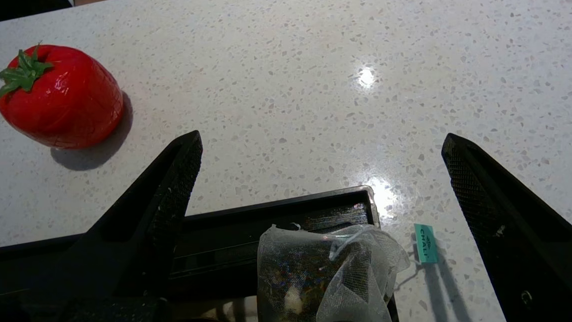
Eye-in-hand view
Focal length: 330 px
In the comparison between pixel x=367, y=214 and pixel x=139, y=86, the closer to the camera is pixel x=367, y=214.
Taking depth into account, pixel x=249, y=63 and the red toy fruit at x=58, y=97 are 0.136 metres apart.
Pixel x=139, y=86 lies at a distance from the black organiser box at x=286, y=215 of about 0.182 metres.
